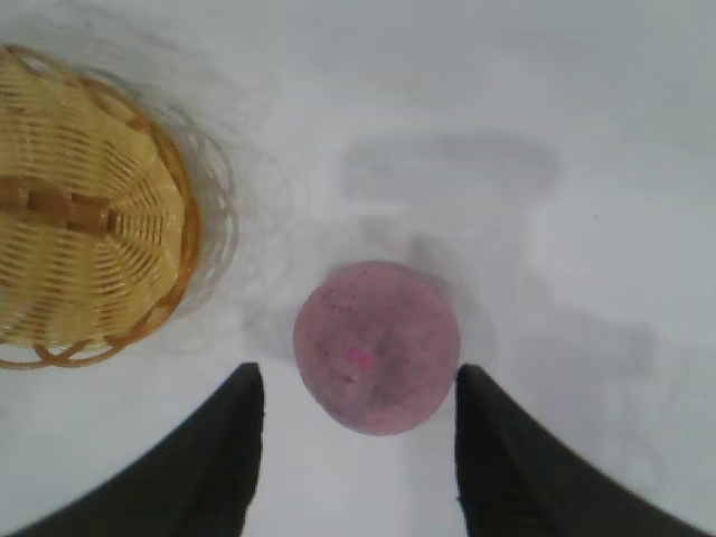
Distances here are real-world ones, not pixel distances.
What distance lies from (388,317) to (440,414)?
0.05 metres

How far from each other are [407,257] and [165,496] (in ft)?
0.59

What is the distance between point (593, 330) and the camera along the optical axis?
233mm

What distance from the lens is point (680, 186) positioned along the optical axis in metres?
0.23

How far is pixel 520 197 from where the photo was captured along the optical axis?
23.7 cm

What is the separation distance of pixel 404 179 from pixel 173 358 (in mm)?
131

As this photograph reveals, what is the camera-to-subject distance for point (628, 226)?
0.23 meters

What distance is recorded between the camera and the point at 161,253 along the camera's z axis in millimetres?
240

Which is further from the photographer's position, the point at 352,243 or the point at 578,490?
the point at 352,243

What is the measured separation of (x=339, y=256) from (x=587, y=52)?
0.429ft

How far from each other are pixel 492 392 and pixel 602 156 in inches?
6.24

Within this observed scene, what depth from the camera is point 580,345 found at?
9.19 inches

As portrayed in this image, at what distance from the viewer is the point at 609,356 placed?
9.12 inches

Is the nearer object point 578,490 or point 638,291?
point 578,490

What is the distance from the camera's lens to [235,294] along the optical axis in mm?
256

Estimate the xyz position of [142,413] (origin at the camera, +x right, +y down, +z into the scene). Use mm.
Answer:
(-100, 72, 264)

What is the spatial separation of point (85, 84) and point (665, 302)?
0.24 metres

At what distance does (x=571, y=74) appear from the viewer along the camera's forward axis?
0.767 feet

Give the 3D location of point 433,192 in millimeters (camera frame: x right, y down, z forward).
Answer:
(30, -27, 242)

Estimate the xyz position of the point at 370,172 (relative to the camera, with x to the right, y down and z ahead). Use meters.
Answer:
(0.004, -0.036, 0.246)

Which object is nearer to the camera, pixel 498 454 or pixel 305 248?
pixel 498 454
